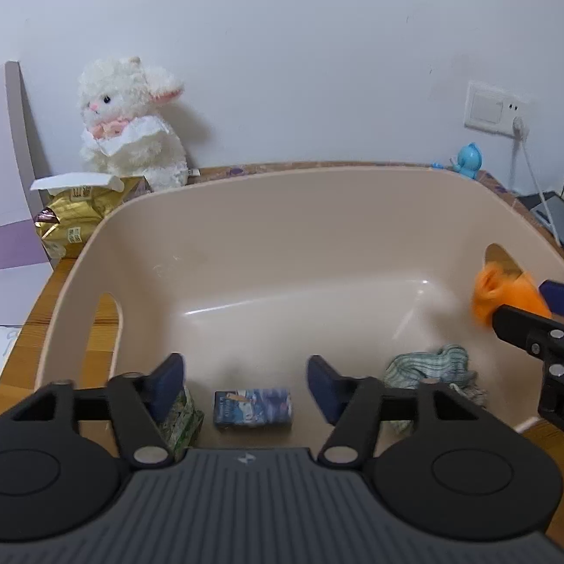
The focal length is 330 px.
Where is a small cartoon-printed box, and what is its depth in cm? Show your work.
Location: (253, 409)
Opposite edges: (213, 409), (292, 407)
Apparent size = sqrt((292 - 213)^2 + (409 - 407)^2) = 79 px
True size ≈ 4.9 cm
Depth = focal length * true size / apparent size = 330 * 4.9 / 79 = 20.5 cm
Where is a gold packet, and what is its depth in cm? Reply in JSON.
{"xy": [81, 212], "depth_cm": 35.2}
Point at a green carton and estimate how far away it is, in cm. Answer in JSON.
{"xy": [183, 423], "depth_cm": 18.0}
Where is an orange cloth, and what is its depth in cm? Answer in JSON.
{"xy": [502, 295], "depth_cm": 12.7}
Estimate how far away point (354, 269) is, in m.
0.285
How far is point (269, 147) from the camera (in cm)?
50.8
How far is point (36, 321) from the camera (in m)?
0.305
